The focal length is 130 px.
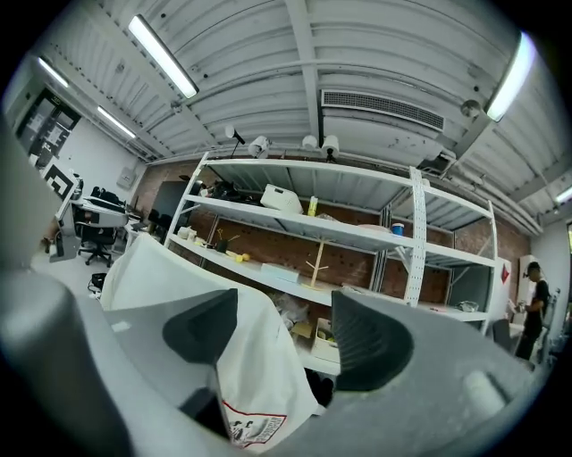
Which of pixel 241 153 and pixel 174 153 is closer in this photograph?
pixel 241 153

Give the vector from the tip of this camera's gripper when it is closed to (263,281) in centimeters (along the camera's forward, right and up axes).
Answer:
(65.0, -11.0, -27.8)

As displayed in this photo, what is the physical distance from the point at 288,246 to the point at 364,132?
4.781ft

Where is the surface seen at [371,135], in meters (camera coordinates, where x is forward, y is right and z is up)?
(1.090, 0.911, 0.935)

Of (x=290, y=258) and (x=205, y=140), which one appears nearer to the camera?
(x=290, y=258)

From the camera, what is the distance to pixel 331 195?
1.278 m

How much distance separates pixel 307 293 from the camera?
0.684m

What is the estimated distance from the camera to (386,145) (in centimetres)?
111.2

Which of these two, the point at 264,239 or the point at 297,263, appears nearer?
the point at 297,263

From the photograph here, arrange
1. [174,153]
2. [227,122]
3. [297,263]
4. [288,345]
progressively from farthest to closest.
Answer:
[174,153] > [227,122] > [297,263] > [288,345]

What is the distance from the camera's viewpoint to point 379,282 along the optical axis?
1056 millimetres

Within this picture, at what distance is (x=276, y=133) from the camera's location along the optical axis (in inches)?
72.18

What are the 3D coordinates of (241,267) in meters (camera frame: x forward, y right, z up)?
(0.811, -0.260, -0.264)

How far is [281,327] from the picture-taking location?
166 mm

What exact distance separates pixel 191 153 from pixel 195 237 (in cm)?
227.7

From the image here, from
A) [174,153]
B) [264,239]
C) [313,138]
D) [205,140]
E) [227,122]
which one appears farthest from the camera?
[174,153]

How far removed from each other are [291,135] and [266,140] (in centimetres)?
96.8

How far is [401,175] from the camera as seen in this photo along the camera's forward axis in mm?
1327

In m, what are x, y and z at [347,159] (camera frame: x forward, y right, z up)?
(1.470, 0.789, 0.817)

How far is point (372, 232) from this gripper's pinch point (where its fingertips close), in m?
0.776

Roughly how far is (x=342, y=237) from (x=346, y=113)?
1213 mm

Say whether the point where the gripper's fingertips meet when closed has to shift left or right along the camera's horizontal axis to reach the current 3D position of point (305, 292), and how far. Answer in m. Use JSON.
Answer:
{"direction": "right", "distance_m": 0.129}

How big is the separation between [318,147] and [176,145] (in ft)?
11.088

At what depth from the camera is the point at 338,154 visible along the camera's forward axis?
3.306 ft

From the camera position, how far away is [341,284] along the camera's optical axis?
120.3 centimetres

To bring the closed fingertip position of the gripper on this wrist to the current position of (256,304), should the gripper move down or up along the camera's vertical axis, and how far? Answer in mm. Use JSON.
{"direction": "down", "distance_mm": 46}

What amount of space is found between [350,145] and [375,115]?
1.459 feet
